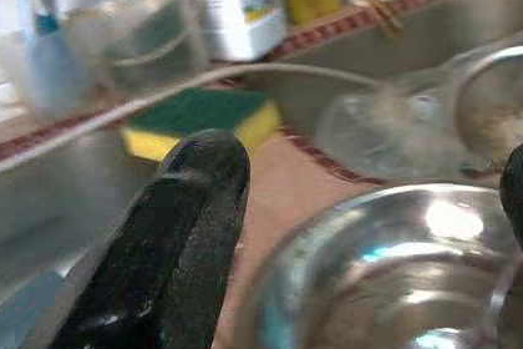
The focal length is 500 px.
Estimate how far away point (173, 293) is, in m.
0.063
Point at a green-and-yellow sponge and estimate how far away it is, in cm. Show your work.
Pixel: (247, 114)
Edge pixels: (122, 131), (278, 112)
Size in pixels = √((278 - 122)² + (131 - 112)²) = 157 px
Real size ≈ 11.5 cm
Distance = focal length × real size / size in pixels = 500 × 11.5 / 157 = 36.6 cm
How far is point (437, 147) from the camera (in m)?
0.501
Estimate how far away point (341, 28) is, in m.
0.577
